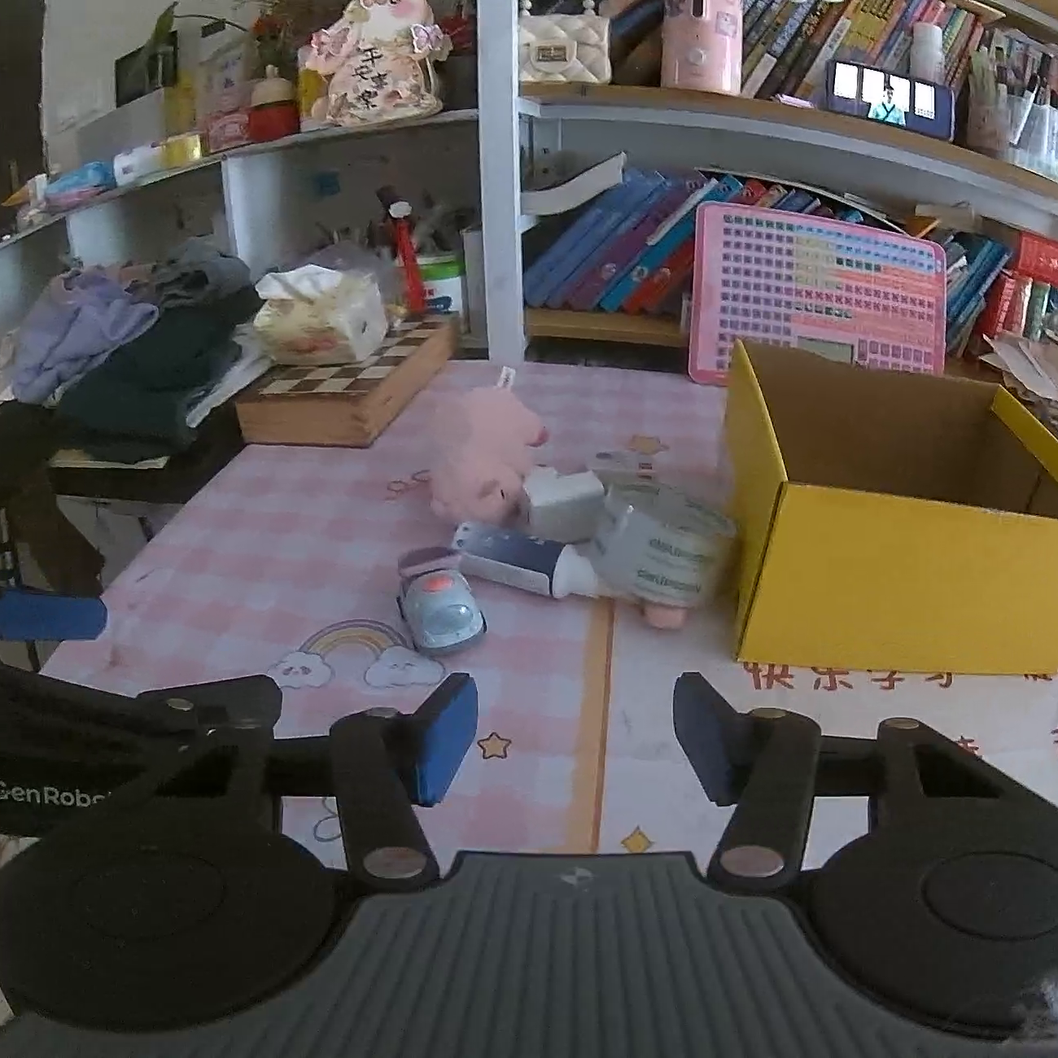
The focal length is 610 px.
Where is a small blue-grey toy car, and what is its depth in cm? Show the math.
Location: (441, 607)
Opposite edges: (415, 551), (455, 650)
Span in pixels = sqrt((455 - 415)^2 + (650 - 551)^2) = 107 px
Real span ≈ 6.1 cm
Depth = focal length * real span / span in pixels = 610 * 6.1 / 107 = 34.8 cm
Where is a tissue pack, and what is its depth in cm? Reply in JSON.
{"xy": [321, 318], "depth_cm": 52.9}
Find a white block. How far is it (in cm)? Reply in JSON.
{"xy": [561, 497], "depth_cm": 39.3}
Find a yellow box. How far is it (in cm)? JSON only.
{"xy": [920, 570], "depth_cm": 28.3}
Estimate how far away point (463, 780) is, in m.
0.27
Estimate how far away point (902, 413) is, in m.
0.44
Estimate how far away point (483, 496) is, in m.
0.39
